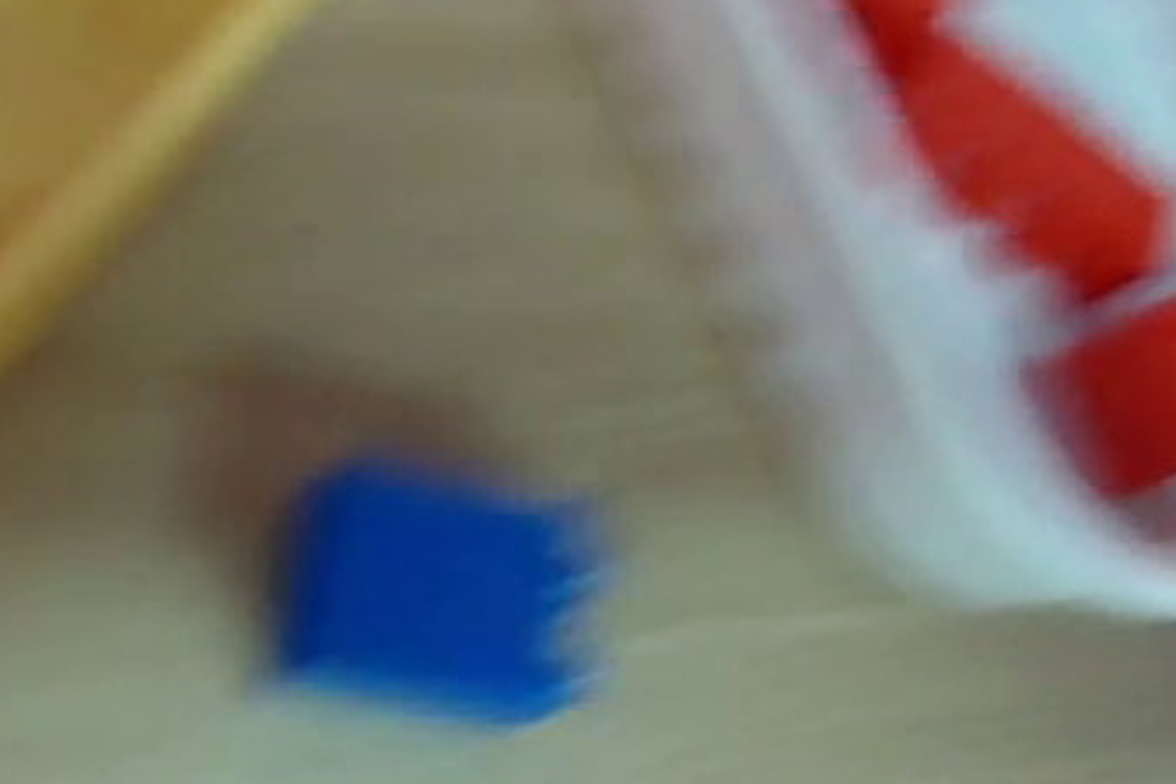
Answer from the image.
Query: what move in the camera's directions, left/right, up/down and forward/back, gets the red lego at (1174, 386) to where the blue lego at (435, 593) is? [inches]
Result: Left by 5 in, down by 1 in, back by 1 in
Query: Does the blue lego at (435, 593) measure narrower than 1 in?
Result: No
